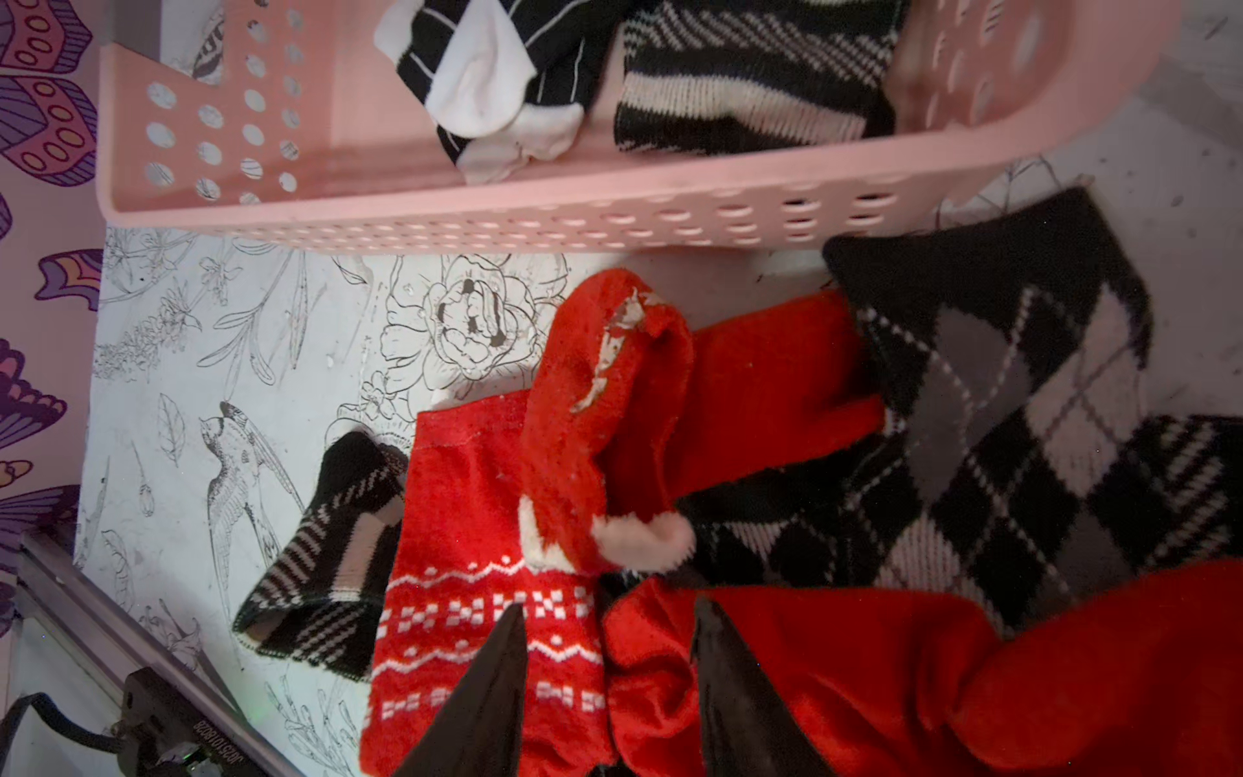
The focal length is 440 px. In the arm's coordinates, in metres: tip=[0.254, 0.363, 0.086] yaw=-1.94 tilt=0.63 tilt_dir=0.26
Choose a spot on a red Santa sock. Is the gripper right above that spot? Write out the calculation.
Red Santa sock: at (606, 416)
Going straight down, the gripper lands at: (657, 573)
Gap right in the image ≈ -0.006 m
Gap up in the image ≈ 0.043 m
Image right, in the arm's axes = (cos(yaw), sin(yaw)) = (cos(-1.94), sin(-1.94)) = (-0.361, -0.933)
Image up, in the arm's axes = (-sin(yaw), cos(yaw)) = (0.933, -0.361)
Move = gap right × image right + gap up × image up = -0.006 × (-0.361, -0.933) + 0.043 × (0.933, -0.361) = (0.042, -0.010) m
Goal = tip + move = (0.254, 0.363) + (0.042, -0.010) = (0.296, 0.353) m
Distance to move = √(0.042² + (-0.010)²) = 0.043 m
Lined up (within 0.02 m)? 0.043 ≥ 0.02, so no
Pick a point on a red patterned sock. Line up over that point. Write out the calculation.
Red patterned sock: at (463, 606)
Going straight down, the gripper lands at: (657, 573)
Gap right in the image ≈ -0.071 m
Gap up in the image ≈ -0.021 m
Image right, in the arm's axes = (cos(yaw), sin(yaw)) = (cos(-1.94), sin(-1.94)) = (-0.361, -0.933)
Image up, in the arm's axes = (-sin(yaw), cos(yaw)) = (0.933, -0.361)
Move = gap right × image right + gap up × image up = -0.071 × (-0.361, -0.933) + (-0.021) × (0.933, -0.361) = (0.006, 0.074) m
Goal = tip + move = (0.254, 0.363) + (0.006, 0.074) = (0.260, 0.437) m
Distance to move = √(0.006² + 0.074²) = 0.074 m
Already lined up (within 0.02 m)? 0.074 ≥ 0.02, so no
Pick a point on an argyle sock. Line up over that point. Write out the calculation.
Argyle sock: at (1008, 431)
Going straight down, the gripper lands at: (657, 573)
Gap right in the image ≈ 0.086 m
Gap up in the image ≈ 0.040 m
Image right, in the arm's axes = (cos(yaw), sin(yaw)) = (cos(-1.94), sin(-1.94)) = (-0.361, -0.933)
Image up, in the arm's axes = (-sin(yaw), cos(yaw)) = (0.933, -0.361)
Move = gap right × image right + gap up × image up = 0.086 × (-0.361, -0.933) + 0.040 × (0.933, -0.361) = (0.006, -0.095) m
Goal = tip + move = (0.254, 0.363) + (0.006, -0.095) = (0.260, 0.268) m
Distance to move = √(0.006² + (-0.095)²) = 0.095 m
Already lined up (within 0.02 m)? 0.095 ≥ 0.02, so no
